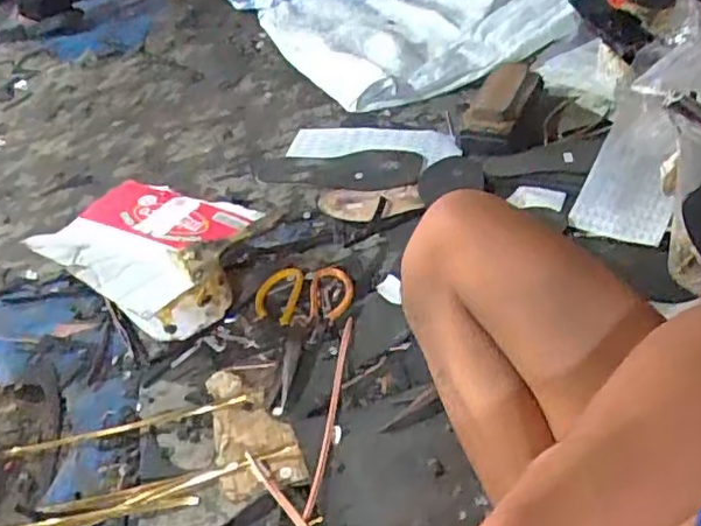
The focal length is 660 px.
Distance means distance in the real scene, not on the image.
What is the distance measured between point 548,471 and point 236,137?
0.935 metres

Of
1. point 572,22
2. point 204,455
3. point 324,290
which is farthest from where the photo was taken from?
point 572,22

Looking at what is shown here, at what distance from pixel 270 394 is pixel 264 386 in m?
0.014

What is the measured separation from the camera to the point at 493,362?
1.537 feet

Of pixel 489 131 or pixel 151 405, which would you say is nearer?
pixel 151 405

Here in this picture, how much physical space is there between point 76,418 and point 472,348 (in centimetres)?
49.6

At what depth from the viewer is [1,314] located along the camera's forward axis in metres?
0.880

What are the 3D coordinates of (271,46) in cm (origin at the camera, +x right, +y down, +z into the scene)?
(-16.1, -44.3, 135.0)

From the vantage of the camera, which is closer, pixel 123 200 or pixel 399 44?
pixel 123 200

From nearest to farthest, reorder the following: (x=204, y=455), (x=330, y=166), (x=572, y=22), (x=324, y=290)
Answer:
(x=204, y=455) < (x=324, y=290) < (x=330, y=166) < (x=572, y=22)

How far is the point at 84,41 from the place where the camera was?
136.2 centimetres

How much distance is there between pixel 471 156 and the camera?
102.5cm

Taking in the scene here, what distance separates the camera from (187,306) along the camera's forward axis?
79.7cm

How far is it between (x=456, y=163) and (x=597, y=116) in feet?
0.886

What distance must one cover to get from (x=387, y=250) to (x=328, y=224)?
107 mm

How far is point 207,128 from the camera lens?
1.153 meters

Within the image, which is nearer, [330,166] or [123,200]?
[123,200]

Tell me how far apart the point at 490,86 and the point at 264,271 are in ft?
1.960

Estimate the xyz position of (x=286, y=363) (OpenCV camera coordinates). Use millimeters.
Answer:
(-73, 115, 781)

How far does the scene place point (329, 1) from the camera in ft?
5.107

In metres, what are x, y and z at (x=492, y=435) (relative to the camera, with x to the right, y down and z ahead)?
(0.099, 0.119, 0.461)

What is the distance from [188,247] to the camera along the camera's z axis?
31.08 inches

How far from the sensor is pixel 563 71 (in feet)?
3.968
